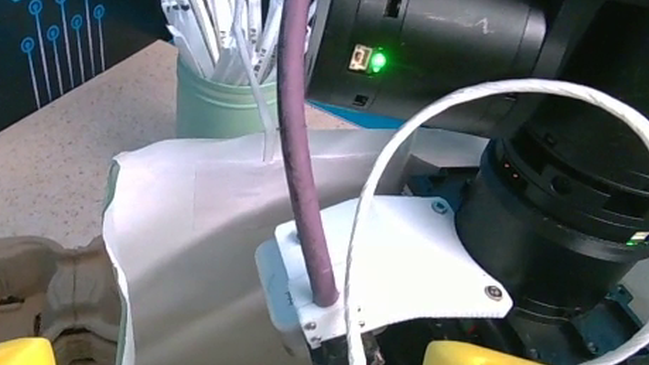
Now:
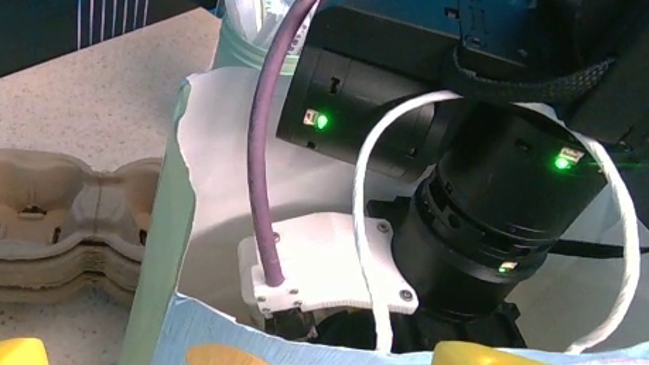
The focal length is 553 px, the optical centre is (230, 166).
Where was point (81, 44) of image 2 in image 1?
[40, 102]
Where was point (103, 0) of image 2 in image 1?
[56, 54]
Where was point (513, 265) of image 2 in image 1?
moved
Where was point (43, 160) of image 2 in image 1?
[9, 247]
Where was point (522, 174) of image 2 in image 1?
moved
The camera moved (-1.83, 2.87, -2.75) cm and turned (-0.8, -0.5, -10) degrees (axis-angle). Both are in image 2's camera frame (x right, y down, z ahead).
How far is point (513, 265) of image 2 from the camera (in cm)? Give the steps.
Same point in image 1: it moved, so can't triangulate
Estimated depth ≈ 22.8 cm
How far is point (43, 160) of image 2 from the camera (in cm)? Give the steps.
Same point in image 1: (9, 247)
Lens distortion: small
Without the rotation = (9, 247) rotated by (0.8, 0.5, 10) degrees = (5, 200)
Parallax in y = 200 − 160 = 40 px
Pixels from centre = 200 − 166 = 34 px
Depth = (focal length × move down − pixels from centre × move ahead) ÷ parallax = (553 × 2.87 − 34 × (-2.75)) ÷ 40 = (1587.11 − (-93.5)) ÷ 40 = 1680.61 ÷ 40 = 42.0 cm
